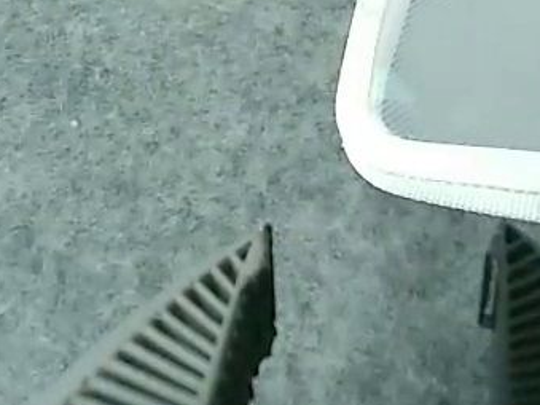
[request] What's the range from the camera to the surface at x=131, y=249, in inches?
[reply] 8.1
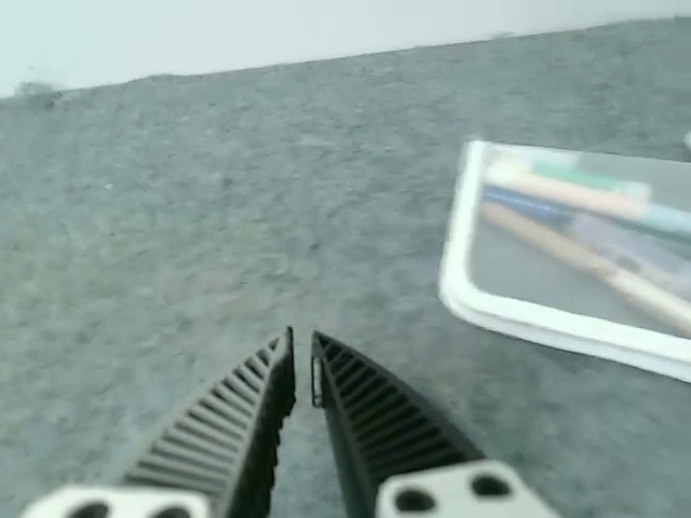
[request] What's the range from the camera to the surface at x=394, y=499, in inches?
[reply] 2.9
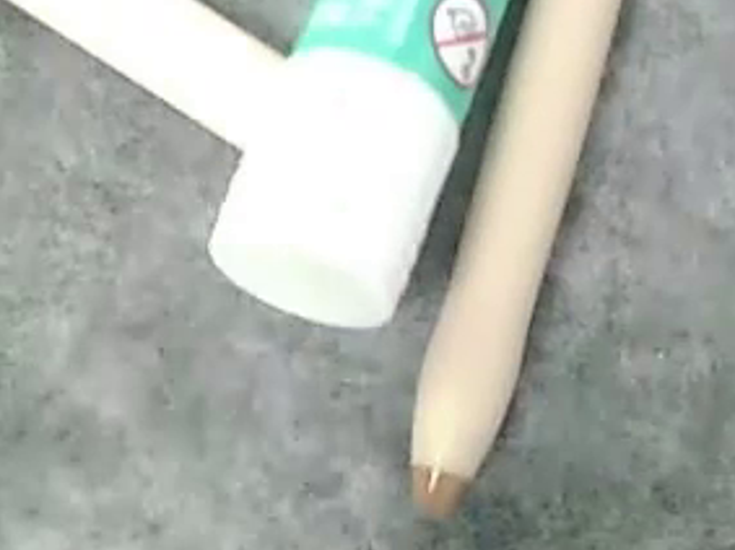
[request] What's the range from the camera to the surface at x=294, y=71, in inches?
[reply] 5.0
